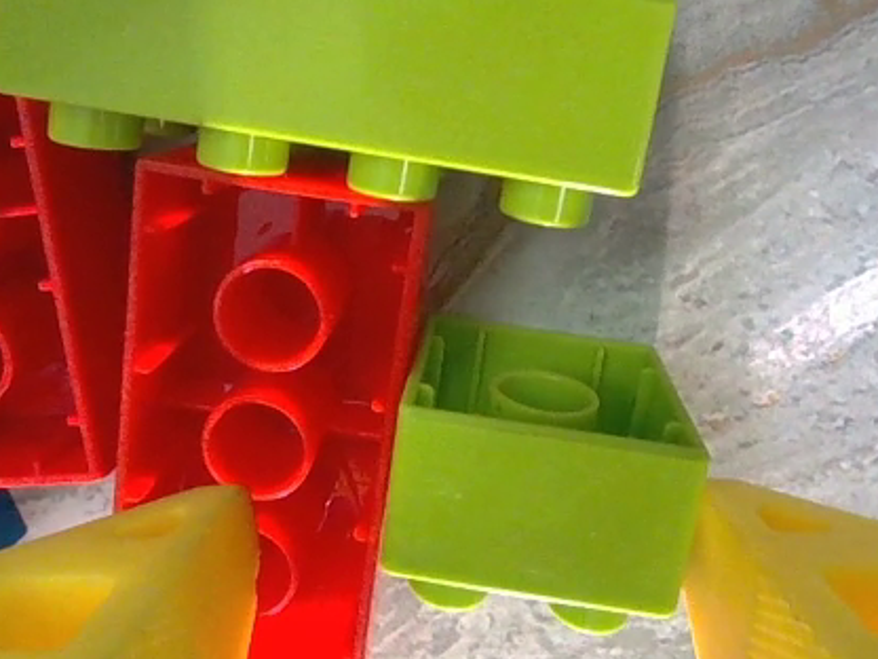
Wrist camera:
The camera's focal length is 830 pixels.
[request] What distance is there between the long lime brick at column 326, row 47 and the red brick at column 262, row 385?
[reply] I get 0.04 m.
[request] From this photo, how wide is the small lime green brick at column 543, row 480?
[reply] I'd estimate 0.03 m.
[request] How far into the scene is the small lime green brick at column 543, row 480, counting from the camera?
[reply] Estimated at 0.08 m.
